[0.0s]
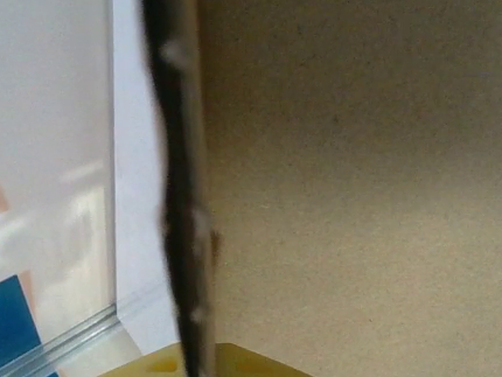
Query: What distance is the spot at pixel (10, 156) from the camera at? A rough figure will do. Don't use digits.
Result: Four hundred thirty-one millimetres
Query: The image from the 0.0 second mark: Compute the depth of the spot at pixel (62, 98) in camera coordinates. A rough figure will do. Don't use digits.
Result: Four hundred twenty-eight millimetres
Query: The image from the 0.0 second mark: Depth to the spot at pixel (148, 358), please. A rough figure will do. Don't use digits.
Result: Eighty millimetres
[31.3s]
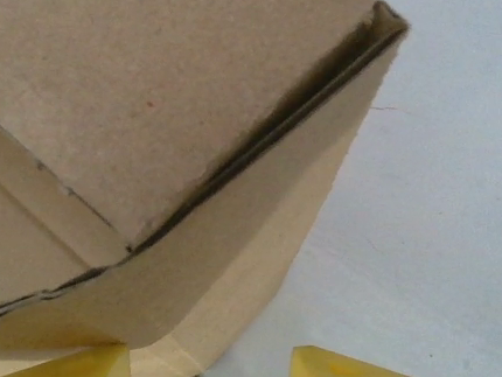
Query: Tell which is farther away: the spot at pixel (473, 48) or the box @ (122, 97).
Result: The spot at pixel (473, 48)
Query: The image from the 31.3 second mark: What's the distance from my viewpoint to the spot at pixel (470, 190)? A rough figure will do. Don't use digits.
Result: Two hundred sixteen millimetres
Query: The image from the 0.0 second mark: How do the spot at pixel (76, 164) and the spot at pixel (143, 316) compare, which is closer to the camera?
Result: The spot at pixel (76, 164)
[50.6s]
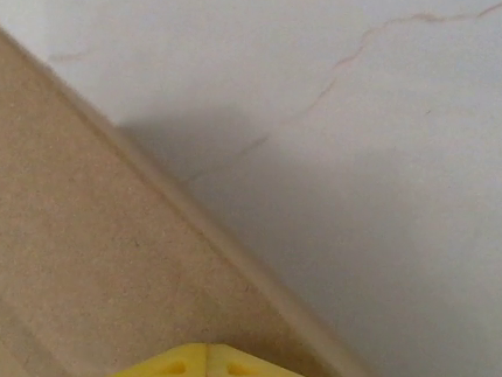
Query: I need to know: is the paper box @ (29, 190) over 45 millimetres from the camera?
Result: Yep
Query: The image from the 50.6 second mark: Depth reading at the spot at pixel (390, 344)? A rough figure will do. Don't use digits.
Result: Two hundred thirty-seven millimetres
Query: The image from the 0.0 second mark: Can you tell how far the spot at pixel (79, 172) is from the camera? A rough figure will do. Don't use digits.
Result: Five hundred fifteen millimetres
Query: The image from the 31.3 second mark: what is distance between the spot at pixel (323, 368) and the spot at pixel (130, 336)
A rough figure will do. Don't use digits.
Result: Thirty-seven millimetres
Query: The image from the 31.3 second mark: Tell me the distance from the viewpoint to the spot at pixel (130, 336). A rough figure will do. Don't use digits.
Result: Eighty-seven millimetres
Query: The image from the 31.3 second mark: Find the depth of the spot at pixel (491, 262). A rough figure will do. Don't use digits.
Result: Two hundred six millimetres
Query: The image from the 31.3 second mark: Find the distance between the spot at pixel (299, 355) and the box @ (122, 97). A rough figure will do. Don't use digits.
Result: Fifty-six millimetres
